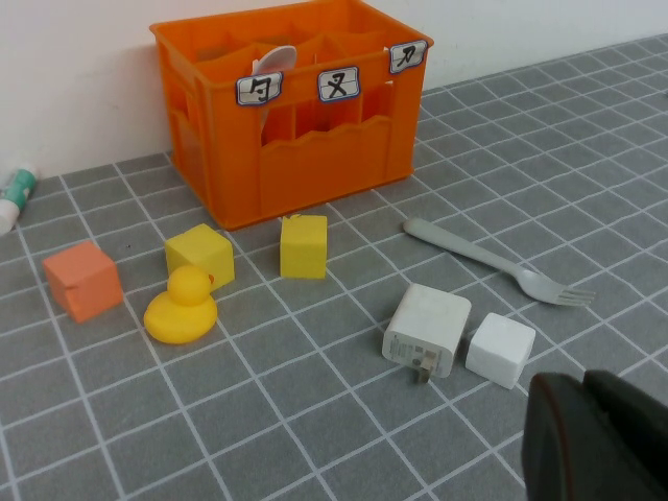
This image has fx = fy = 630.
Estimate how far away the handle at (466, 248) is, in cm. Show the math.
True span ≈ 10.4 cm
Opposite edges: (405, 222), (518, 271)
Apparent span = √((518 − 405)² + (271 − 222)²) = 123 px
Depth = focal length × true span ÷ apparent span = 630 × 10.4 ÷ 123 = 53.3 cm
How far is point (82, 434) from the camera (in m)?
0.39
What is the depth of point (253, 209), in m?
0.54
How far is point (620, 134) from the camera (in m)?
0.68
